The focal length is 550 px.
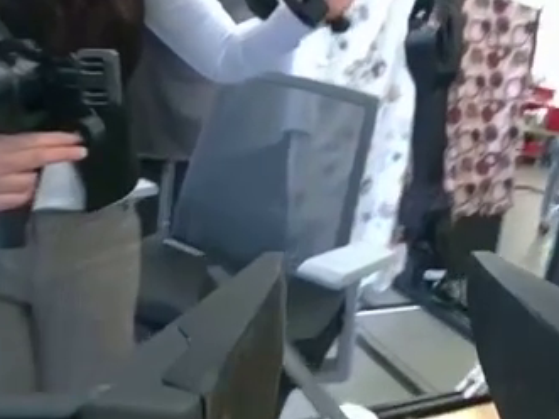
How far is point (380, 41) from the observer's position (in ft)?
7.183

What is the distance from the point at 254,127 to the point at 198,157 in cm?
18.4

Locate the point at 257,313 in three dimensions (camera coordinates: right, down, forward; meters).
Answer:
(-0.003, 0.014, 0.078)

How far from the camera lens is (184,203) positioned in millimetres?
1511

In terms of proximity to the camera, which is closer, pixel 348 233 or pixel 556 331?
pixel 556 331

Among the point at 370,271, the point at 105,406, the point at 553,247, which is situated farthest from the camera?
the point at 370,271

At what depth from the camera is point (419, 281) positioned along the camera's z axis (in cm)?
82.2

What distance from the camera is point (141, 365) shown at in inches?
2.54

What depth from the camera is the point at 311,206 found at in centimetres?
137.0

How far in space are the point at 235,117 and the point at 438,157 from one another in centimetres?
74.7

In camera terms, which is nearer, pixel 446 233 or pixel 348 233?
pixel 446 233

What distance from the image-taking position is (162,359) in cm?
6.6

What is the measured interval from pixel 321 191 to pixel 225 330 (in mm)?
1289

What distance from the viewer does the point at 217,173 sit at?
146.5cm

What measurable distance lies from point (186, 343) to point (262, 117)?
1.346 m

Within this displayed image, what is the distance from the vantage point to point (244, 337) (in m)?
0.072

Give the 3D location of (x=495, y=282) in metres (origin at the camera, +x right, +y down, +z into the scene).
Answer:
(0.037, 0.012, 0.090)
